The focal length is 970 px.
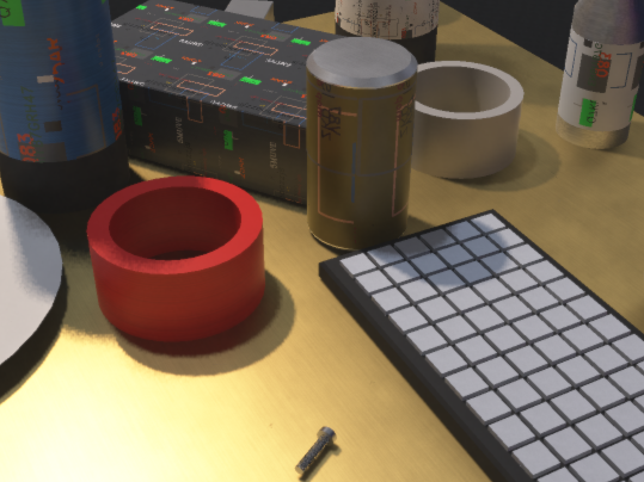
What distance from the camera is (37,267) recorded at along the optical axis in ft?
1.903

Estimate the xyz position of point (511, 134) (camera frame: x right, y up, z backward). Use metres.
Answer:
(0.136, 0.077, -0.690)

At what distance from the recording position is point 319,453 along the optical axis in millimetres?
480

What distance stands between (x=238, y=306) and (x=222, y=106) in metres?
0.161

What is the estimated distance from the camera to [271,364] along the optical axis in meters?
0.532

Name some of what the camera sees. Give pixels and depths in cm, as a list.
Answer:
- keyboard (565, 389): 49.4 cm

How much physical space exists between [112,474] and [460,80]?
0.414 metres

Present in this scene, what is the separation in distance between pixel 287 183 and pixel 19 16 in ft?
0.659

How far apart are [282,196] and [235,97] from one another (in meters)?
0.075

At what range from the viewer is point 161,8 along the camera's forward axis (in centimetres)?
78.7

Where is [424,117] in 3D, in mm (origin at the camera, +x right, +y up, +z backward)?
(72, 86, -673)

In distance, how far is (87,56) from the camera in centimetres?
60.3

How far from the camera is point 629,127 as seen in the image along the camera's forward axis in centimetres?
73.1

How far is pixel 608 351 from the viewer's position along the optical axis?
1.695 ft

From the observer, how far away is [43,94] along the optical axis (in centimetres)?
60.1
